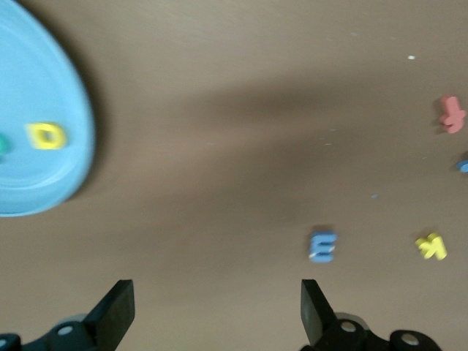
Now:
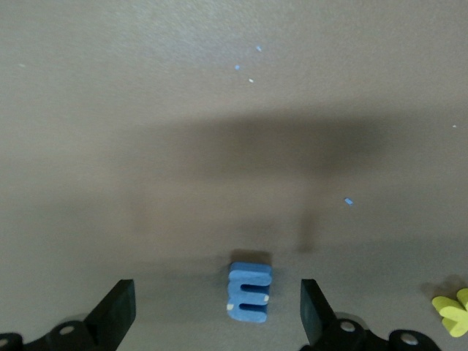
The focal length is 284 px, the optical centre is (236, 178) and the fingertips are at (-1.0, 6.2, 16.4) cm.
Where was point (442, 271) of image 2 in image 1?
[420, 226]
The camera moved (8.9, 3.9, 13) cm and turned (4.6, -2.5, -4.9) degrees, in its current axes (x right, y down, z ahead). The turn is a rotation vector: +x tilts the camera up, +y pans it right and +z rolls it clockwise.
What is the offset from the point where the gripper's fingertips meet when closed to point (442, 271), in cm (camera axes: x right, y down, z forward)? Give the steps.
Match in image 1: (420, 226)
Lens distortion: small
Without the rotation = (420, 226) rotated by (-4.6, 2.5, 4.9) degrees = (436, 269)
Shift in x = 436 - 442 = -6 px, too small to triangulate
Estimated depth ≈ 15.4 cm
Right of the camera = (x - centre x) * depth / focal length = (442 - 236) * 15.4 / 284 = 11.2 cm
Down from the camera = (y - centre y) * depth / focal length = (271 - 178) * 15.4 / 284 = 5.0 cm
Offset = (right, down, depth) - fingertips = (11.2, 5.0, 15.4) - (-1.0, 6.2, 16.4) = (12.2, -1.2, -1.0) cm
Between the fingers? no
